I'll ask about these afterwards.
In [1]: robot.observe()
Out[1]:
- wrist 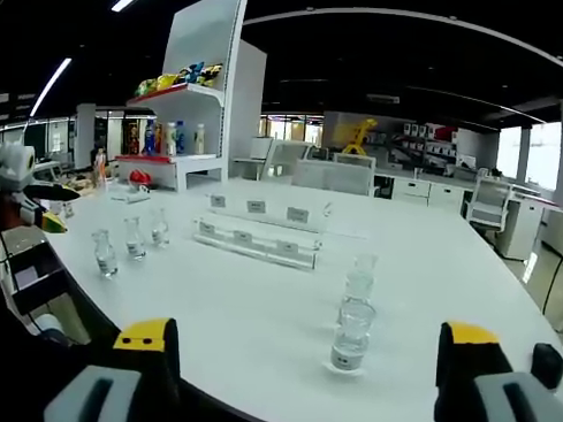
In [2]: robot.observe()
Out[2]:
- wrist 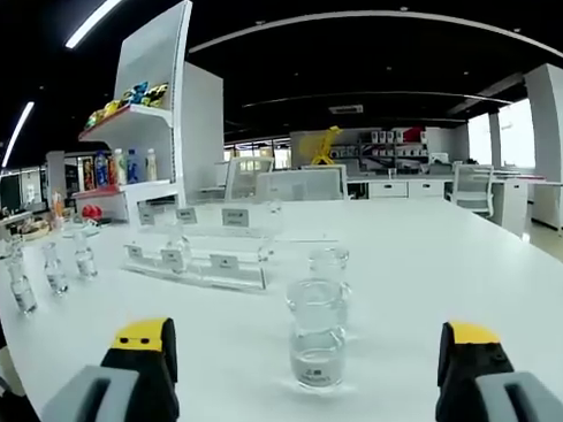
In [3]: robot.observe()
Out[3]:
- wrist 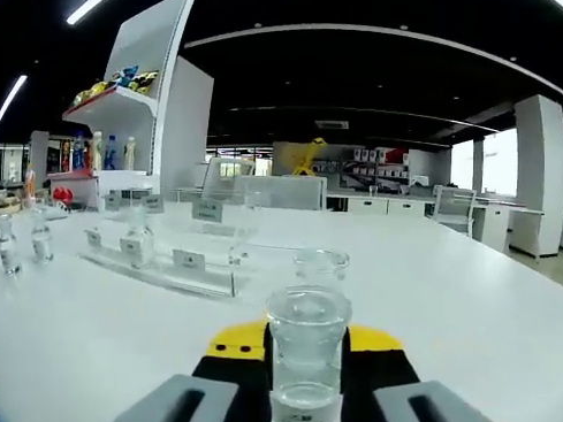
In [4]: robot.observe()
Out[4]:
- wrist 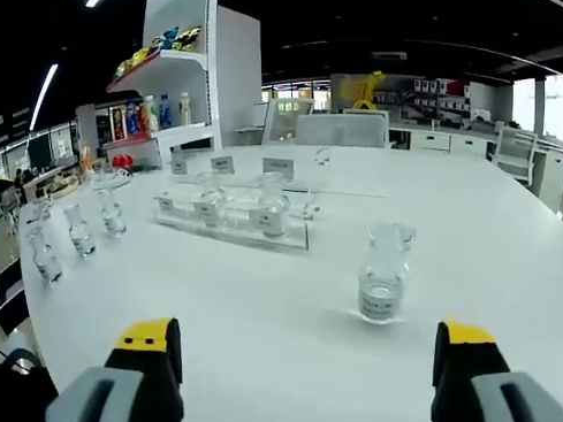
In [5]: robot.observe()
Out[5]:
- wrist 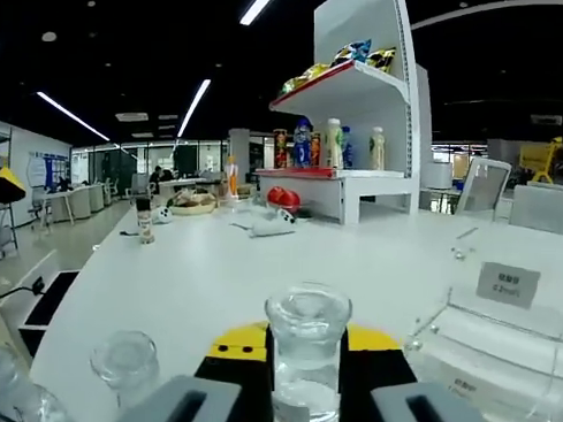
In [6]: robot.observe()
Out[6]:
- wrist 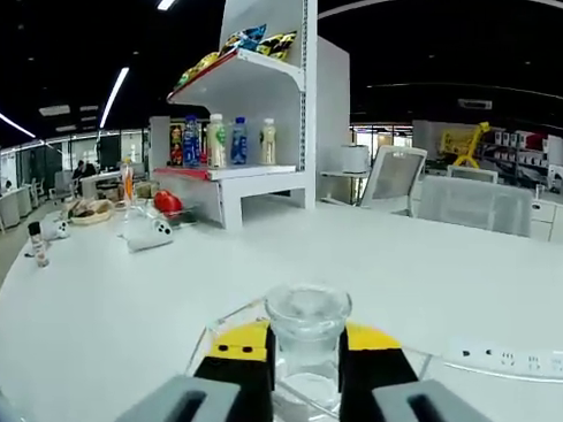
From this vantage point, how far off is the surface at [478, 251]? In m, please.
0.46 m

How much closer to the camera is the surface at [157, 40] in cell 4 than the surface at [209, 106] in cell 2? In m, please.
2.56 m

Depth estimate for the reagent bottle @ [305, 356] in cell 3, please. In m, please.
0.09 m

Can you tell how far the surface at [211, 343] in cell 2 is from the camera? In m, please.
0.22 m

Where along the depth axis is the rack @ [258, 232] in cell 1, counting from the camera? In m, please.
0.55 m

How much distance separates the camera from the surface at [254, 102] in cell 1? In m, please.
3.58 m

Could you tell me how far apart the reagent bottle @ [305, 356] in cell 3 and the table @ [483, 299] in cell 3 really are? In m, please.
0.30 m

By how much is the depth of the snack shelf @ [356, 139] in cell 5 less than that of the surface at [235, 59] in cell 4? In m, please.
1.81 m

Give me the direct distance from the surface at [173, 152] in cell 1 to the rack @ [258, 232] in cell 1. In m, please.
0.88 m

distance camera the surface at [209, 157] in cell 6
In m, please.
0.74 m

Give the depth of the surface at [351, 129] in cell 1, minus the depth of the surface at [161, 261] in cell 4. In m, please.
2.40 m

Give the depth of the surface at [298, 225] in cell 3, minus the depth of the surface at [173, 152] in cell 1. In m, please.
-0.38 m

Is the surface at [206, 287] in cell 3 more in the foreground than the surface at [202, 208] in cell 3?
yes

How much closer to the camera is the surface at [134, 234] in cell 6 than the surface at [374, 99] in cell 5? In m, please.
0.23 m

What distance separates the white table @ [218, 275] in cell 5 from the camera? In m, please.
0.39 m

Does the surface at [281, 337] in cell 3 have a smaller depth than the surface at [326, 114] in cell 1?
yes

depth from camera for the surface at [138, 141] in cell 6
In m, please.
6.30 m

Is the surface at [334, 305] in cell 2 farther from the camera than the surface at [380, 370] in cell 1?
no

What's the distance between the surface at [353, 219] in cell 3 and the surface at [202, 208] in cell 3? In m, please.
0.69 m

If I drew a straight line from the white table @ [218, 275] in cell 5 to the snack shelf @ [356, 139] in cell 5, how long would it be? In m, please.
0.90 m

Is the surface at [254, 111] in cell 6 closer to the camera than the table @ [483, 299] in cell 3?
no

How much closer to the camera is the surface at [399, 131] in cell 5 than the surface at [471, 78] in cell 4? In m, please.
2.66 m

